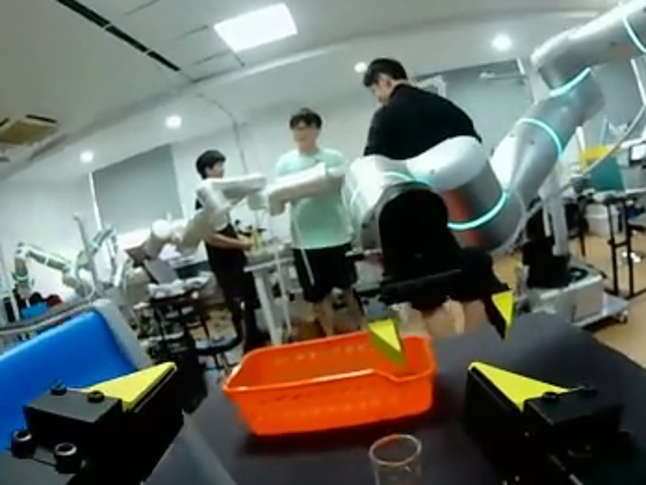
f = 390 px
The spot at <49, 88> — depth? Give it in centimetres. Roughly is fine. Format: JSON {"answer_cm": 256}
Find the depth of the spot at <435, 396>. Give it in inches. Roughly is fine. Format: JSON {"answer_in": 21}
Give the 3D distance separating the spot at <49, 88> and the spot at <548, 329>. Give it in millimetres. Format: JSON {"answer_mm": 3643}
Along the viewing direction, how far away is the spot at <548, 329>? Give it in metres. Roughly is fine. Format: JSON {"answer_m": 0.61}
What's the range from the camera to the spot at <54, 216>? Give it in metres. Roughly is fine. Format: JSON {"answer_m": 4.84}
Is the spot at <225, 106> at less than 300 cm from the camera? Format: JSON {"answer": false}
